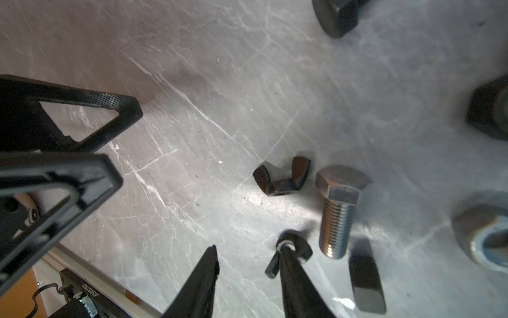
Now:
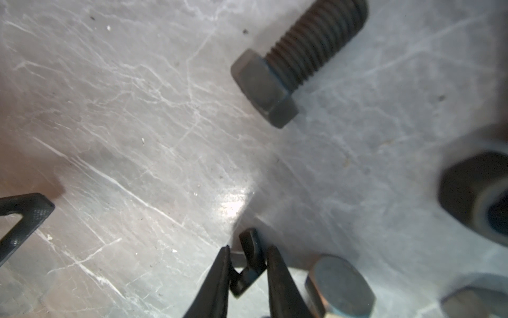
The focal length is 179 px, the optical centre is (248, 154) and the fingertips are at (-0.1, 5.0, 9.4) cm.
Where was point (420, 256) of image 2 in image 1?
[440, 173]
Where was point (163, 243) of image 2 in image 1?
[212, 154]
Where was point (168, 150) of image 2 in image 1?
[236, 69]
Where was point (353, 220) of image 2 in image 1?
[384, 136]
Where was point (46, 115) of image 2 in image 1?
[144, 39]
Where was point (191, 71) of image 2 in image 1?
[271, 1]
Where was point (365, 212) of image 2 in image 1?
[397, 128]
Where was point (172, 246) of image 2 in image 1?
[219, 157]
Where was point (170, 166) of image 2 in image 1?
[235, 83]
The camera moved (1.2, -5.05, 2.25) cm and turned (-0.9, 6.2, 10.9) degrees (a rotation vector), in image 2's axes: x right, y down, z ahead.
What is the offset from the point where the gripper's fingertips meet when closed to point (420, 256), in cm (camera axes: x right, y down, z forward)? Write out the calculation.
Same point in image 1: (440, 173)
Lens distortion: small
Corrected for the turn = (440, 173) rotated by (0.9, -6.2, -10.9) degrees = (402, 137)
Disparity in y = 137 - 256 = -119 px
Pixels from centre = 137 - 154 = -17 px
Depth = (focal length * move down - pixels from centre * move ahead) / disparity = (179 * (-5.05) - (-17) * 2.25) / (-119) = (-903.95 - (-38.25)) / (-119) = -865.7 / (-119) = 7.3 cm
Right of the camera: about 7.0 cm
Down from the camera: about 3.9 cm
From the fingertips = (right, down, depth) - fingertips = (7.0, 3.9, 7.3) - (-0.1, 5.0, 9.4) = (7.1, -1.1, -2.1) cm
Between the fingers? no
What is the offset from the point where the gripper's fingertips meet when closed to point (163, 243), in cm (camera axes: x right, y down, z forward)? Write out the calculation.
Same point in image 1: (212, 154)
Lens distortion: small
Corrected for the turn = (212, 154) rotated by (0.9, -6.2, -10.9) degrees = (192, 160)
Disparity in y = 160 - 243 = -83 px
Pixels from centre = 160 - 154 = 6 px
Depth = (focal length * move down - pixels from centre * move ahead) / disparity = (179 * (-5.05) - 6 * 2.25) / (-83) = (-903.95 - 13.5) / (-83) = -917.45 / (-83) = 11.1 cm
Right of the camera: about -5.3 cm
Down from the camera: about 5.2 cm
From the fingertips = (right, down, depth) - fingertips = (-5.3, 5.2, 11.1) - (-0.1, 5.0, 9.4) = (-5.2, 0.2, 1.7) cm
Between the fingers? no
